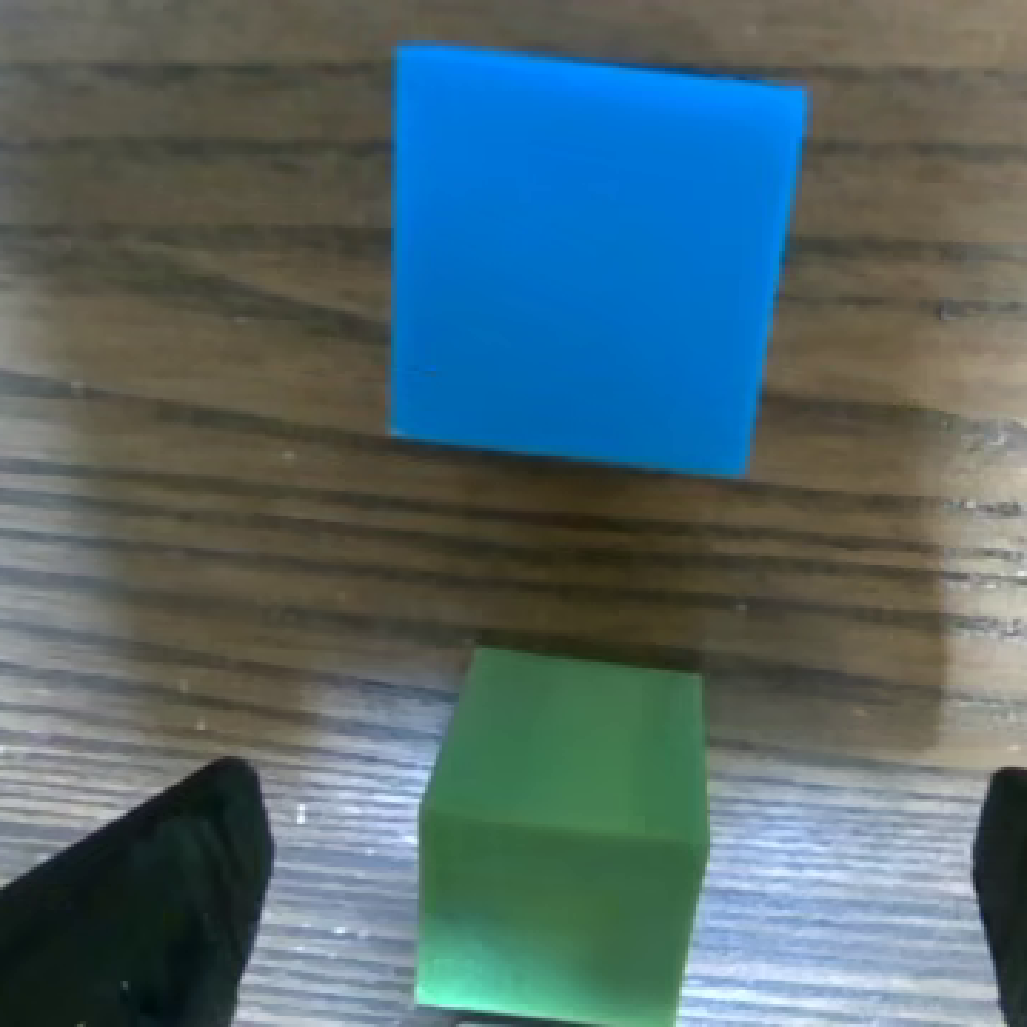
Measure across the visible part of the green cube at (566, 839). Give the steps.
Real size: about 2.5 cm
Edge pixels: (421, 822), (707, 856)
Apparent size = sqrt((707 - 421)^2 + (856 - 822)^2) = 288 px
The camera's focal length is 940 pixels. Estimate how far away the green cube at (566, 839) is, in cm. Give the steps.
Depth = focal length * real size / apparent size = 940 * 2.5 / 288 = 8.2 cm
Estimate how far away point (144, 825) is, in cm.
7.7
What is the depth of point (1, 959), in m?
0.06
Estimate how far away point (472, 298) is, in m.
0.06
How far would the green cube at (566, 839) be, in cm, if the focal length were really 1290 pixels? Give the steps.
Depth = focal length * real size / apparent size = 1290 * 2.5 / 288 = 11.2 cm
